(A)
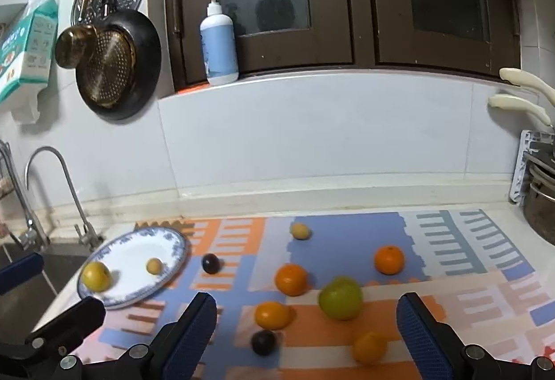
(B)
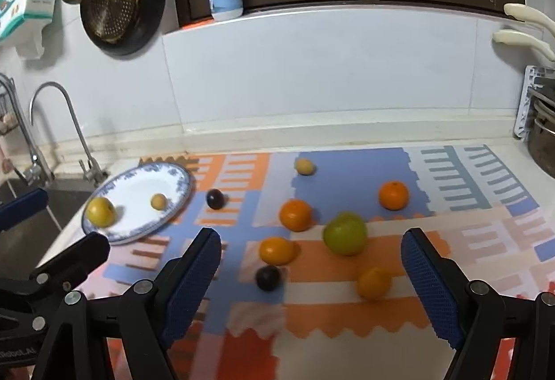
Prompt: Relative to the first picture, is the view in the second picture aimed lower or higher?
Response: Lower

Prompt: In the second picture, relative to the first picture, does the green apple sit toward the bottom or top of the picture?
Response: Top

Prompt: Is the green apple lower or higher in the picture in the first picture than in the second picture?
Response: Lower

